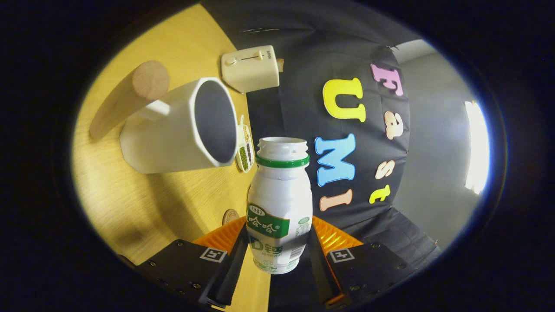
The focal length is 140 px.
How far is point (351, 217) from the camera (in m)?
1.03
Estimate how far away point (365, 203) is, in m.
1.01
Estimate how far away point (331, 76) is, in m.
0.71
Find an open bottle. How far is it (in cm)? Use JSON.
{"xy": [279, 203], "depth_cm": 9.2}
